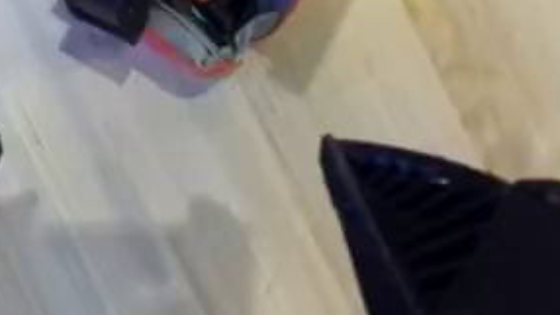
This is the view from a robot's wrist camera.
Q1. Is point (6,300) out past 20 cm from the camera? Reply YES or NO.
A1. YES.

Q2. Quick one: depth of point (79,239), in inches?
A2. About 17.9 in.

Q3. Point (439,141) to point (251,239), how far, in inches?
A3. They're about 6.1 in apart.

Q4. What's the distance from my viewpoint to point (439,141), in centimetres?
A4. About 54.0 cm.

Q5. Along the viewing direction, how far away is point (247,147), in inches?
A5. It's roughly 19.4 in from the lens.

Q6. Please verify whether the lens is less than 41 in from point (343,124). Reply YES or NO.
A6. YES.

